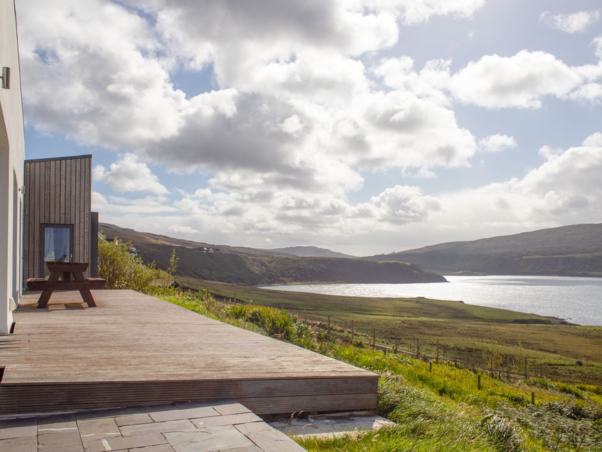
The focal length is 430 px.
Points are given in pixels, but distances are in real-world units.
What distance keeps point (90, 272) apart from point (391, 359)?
32.8 feet

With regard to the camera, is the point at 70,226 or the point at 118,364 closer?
the point at 118,364

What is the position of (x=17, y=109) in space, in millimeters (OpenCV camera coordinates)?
(-3758, -1543, 5738)

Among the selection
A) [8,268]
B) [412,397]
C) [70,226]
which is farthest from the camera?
[70,226]

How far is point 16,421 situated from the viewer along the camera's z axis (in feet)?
6.97

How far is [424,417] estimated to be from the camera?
2.91 m

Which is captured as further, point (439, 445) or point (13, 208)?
point (13, 208)

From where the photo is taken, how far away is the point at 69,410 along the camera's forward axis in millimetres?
2283

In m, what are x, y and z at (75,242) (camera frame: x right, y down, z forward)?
(-5.88, 0.44, 11.25)

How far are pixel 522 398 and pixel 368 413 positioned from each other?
11.2 meters

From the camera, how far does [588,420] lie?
899cm

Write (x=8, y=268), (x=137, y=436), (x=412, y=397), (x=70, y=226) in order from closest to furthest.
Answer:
1. (x=137, y=436)
2. (x=412, y=397)
3. (x=8, y=268)
4. (x=70, y=226)

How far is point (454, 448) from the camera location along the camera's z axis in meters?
2.34

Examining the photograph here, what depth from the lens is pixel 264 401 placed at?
2674 millimetres

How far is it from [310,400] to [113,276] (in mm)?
11491

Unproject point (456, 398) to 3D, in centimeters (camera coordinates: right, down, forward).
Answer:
(250, 278, 698)

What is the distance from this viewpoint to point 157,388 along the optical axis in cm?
244

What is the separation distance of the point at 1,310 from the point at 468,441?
401 centimetres

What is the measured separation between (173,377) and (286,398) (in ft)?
2.33

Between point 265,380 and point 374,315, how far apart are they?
70101mm

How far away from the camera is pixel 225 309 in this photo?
376 inches

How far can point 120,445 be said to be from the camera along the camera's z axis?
6.11ft
